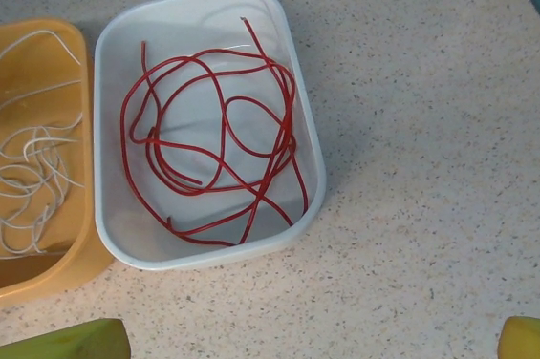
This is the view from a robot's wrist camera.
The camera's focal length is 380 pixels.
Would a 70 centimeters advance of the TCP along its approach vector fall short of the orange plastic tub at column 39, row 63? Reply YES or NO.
NO

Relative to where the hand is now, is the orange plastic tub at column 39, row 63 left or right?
left

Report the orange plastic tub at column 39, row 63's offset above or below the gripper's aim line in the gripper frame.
3.3 centimeters up

